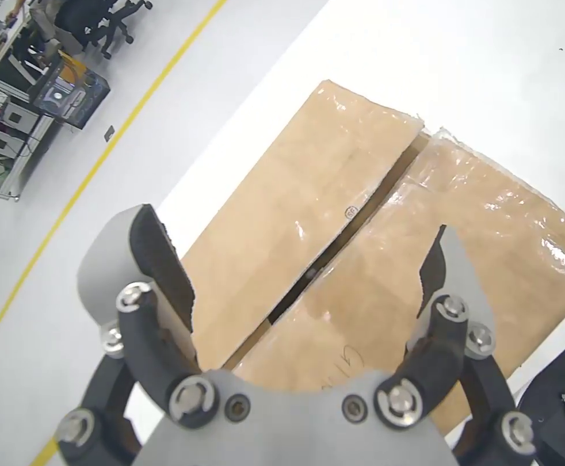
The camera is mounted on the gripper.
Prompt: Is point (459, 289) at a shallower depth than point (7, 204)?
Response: yep

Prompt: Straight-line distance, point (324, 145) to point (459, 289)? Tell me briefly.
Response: Point (459, 289) lies at a distance from point (324, 145) of about 17.4 cm.

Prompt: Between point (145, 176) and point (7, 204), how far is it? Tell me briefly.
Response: Point (7, 204) and point (145, 176) sit about 260.1 cm from each other.

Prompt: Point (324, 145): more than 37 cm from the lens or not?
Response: nope

